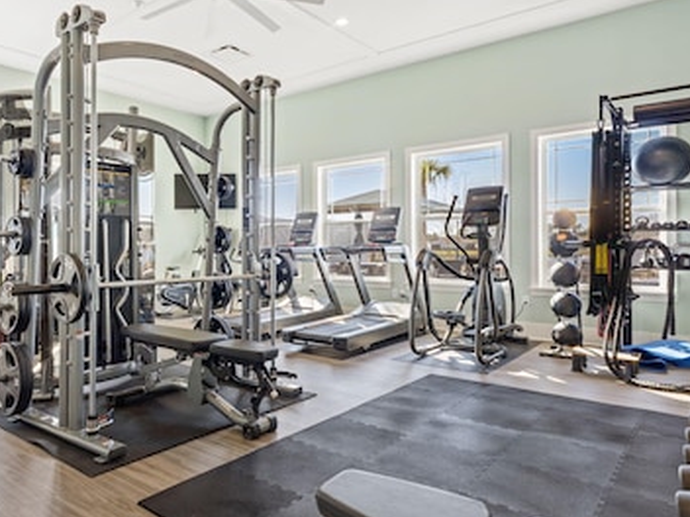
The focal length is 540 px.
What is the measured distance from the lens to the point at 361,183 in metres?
8.49

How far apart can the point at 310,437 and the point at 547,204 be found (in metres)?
4.89

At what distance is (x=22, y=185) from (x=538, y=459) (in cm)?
393

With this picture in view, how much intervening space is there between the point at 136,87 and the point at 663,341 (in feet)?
25.1

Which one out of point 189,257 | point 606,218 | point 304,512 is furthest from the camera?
point 189,257

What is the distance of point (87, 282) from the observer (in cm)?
283

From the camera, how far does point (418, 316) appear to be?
266 inches

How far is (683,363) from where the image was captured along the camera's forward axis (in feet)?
17.1

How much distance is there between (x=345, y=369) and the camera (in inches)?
200

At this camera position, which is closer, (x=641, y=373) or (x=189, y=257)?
(x=641, y=373)

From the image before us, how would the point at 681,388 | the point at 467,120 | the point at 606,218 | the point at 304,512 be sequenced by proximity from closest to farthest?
1. the point at 304,512
2. the point at 681,388
3. the point at 606,218
4. the point at 467,120

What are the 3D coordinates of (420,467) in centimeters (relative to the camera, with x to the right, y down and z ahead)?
(37, 110, 294)

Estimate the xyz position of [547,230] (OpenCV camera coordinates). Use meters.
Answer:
(2.40, -0.36, 6.95)

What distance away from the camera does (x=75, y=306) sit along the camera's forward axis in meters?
2.82

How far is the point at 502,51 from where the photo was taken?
7031 millimetres

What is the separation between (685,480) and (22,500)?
2576 mm

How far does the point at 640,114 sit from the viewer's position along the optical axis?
18.5 ft

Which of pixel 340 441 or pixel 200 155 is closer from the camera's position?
pixel 340 441

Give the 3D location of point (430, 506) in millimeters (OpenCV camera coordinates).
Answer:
(203, 625, 1416)

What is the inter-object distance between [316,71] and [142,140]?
3763 mm

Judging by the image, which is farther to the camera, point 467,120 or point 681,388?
point 467,120

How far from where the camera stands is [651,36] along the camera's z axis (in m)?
6.18

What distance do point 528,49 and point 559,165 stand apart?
1.46m
